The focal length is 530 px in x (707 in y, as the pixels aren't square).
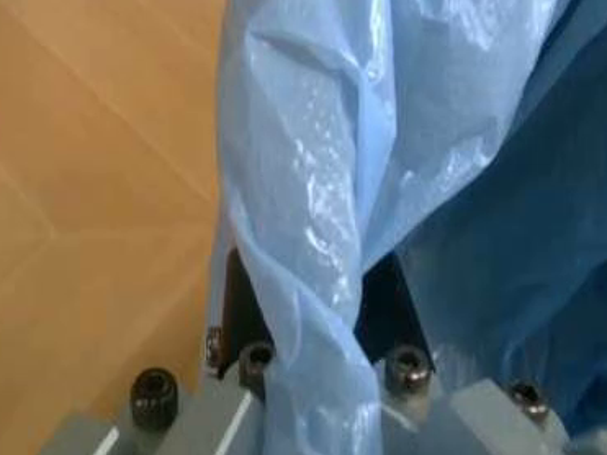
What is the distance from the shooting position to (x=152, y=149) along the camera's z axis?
65.7cm

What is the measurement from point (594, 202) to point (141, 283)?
468mm

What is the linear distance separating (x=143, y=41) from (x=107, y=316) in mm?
331

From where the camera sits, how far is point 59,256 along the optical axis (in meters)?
0.574

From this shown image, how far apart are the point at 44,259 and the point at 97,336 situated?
0.099 m

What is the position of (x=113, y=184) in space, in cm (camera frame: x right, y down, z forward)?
(-23.0, -3.9, 62.7)

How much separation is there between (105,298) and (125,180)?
0.124 m

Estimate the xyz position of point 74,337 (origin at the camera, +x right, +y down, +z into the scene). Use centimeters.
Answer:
(-23.9, 8.7, 53.6)

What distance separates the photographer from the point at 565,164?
0.210 meters

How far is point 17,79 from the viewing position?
0.678 meters

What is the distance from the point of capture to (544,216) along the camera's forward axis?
222 millimetres

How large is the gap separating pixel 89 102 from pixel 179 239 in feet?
0.677

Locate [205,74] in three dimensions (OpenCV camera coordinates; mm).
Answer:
(-136, -158, 727)

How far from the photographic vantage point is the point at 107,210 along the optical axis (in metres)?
0.609

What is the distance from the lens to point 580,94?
19.5cm

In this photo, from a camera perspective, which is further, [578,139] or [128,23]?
[128,23]

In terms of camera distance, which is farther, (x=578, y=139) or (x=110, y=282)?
(x=110, y=282)

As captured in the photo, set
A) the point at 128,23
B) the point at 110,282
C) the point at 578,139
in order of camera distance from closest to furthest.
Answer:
the point at 578,139 → the point at 110,282 → the point at 128,23

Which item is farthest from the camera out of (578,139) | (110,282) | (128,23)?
(128,23)

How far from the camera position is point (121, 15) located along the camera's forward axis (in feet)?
2.487

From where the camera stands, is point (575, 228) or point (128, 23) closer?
point (575, 228)

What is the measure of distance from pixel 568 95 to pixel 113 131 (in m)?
0.577

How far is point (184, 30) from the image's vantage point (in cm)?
76.0
